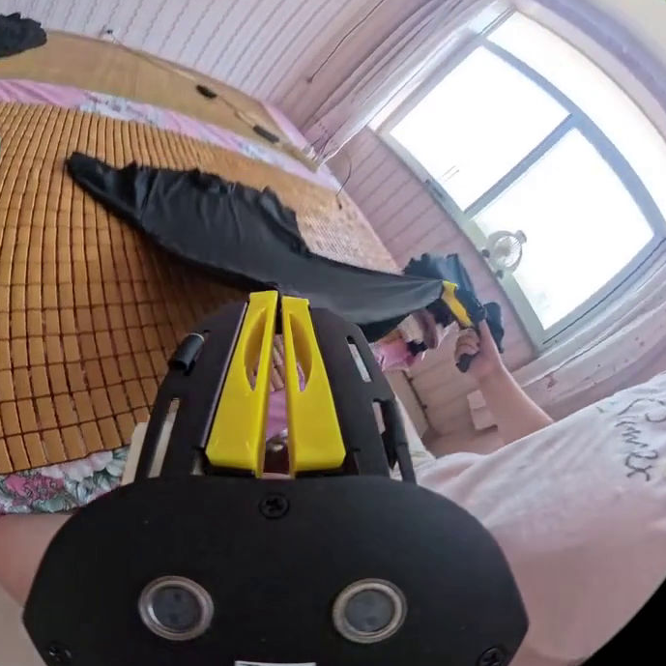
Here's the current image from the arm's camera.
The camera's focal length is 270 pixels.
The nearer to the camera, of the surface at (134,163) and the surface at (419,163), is the surface at (134,163).
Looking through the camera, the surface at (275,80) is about 5.2 feet away.
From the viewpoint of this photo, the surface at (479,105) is 5.5 feet away.
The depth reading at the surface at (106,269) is 1.2 feet.
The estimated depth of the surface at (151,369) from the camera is 1.3 feet.
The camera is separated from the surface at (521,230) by 5.7 feet.
